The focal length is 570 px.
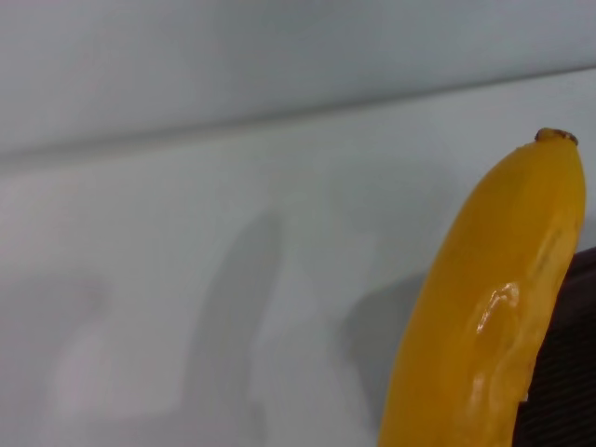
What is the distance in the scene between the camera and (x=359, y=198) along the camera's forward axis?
42.9 centimetres

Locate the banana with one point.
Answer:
(494, 317)

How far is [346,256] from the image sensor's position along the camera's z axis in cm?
39.9

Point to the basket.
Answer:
[568,372]
